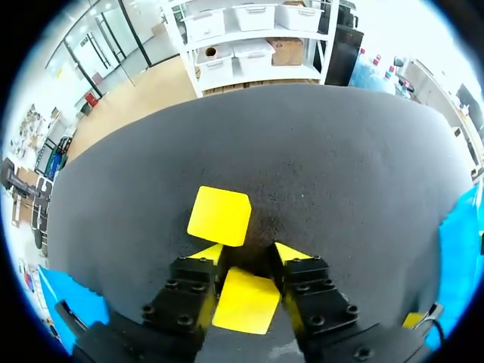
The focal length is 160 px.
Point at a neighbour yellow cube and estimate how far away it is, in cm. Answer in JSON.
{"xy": [219, 216], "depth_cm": 8.6}
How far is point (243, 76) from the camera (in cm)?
107.2
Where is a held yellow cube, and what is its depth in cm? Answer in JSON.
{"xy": [243, 300], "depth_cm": 7.6}
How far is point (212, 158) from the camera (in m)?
0.134
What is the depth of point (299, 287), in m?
0.062
